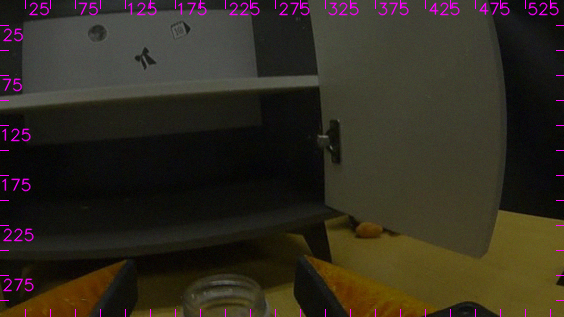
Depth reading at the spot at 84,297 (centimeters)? The camera is 10.1cm from the spot at 84,297.
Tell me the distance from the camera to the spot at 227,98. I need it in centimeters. Estimated at 61.5cm.
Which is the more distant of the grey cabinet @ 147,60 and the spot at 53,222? The grey cabinet @ 147,60 is more distant.
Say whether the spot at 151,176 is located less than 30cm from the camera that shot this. No.
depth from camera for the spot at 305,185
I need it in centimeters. Approximately 50.6cm.
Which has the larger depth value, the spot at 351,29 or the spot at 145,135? Probably the spot at 145,135.
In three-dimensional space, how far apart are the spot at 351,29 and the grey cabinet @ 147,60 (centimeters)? That's roughly 40.3cm.
